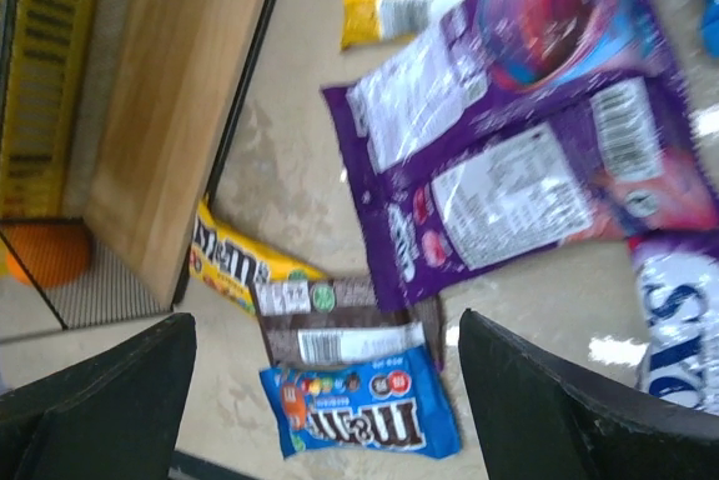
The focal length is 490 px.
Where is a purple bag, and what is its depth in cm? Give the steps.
Position in the image: (526, 130)
Opposite edges: (345, 164), (680, 76)
Span in pixels = sqrt((680 - 345)^2 + (164 - 76)^2) = 346 px
True span ≈ 15.8 cm
Distance from the camera = focal length * true span / span in pixels = 490 * 15.8 / 346 = 22.4 cm
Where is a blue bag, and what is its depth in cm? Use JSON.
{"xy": [387, 403], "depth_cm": 28.2}
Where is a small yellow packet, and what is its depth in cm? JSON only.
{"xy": [226, 259], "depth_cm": 35.6}
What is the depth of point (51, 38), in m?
0.443
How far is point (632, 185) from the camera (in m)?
0.186
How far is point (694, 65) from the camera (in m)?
0.199
